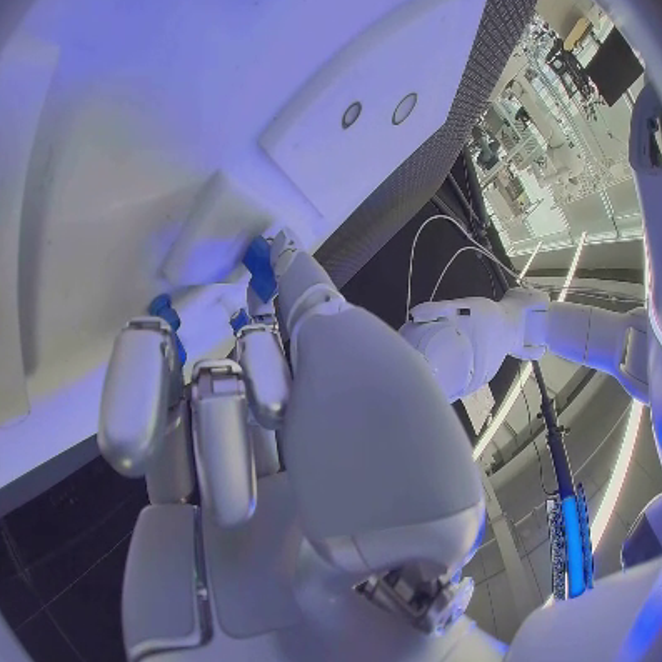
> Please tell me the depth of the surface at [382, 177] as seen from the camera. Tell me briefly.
The surface at [382, 177] sits 20.1 cm from the camera.
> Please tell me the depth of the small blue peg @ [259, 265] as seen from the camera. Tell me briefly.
The small blue peg @ [259, 265] sits 12.3 cm from the camera.
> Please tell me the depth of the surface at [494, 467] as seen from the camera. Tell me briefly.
The surface at [494, 467] sits 229.5 cm from the camera.
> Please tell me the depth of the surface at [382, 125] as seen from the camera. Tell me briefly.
The surface at [382, 125] sits 11.9 cm from the camera.
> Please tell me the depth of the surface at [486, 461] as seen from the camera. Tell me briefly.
The surface at [486, 461] sits 239.3 cm from the camera.
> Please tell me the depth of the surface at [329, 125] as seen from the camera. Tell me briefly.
The surface at [329, 125] sits 9.1 cm from the camera.
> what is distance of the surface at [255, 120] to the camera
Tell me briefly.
The camera sees the surface at [255, 120] at a depth of 6.8 cm.
